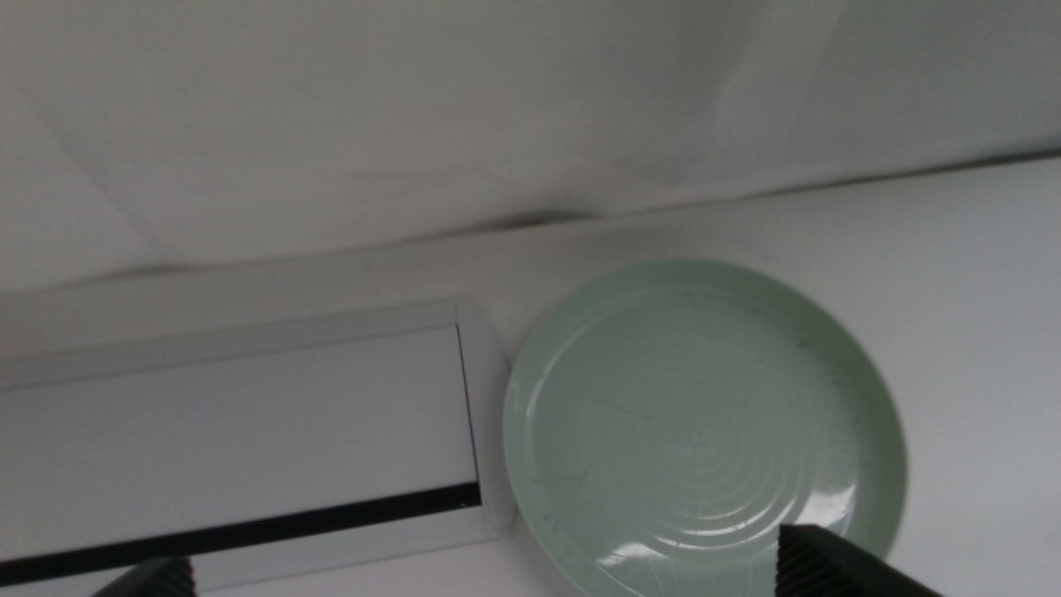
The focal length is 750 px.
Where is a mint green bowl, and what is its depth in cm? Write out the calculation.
Position in the image: (702, 422)
Opposite edges: (504, 427), (899, 427)
Apparent size = 899 - 504 = 395 px
Physical size ≈ 18.8 cm
Distance from the camera = focal length * physical size / apparent size = 750 * 18.8 / 395 = 35.7 cm
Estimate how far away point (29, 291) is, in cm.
36.9
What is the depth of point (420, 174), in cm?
33.8
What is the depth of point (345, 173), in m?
0.32
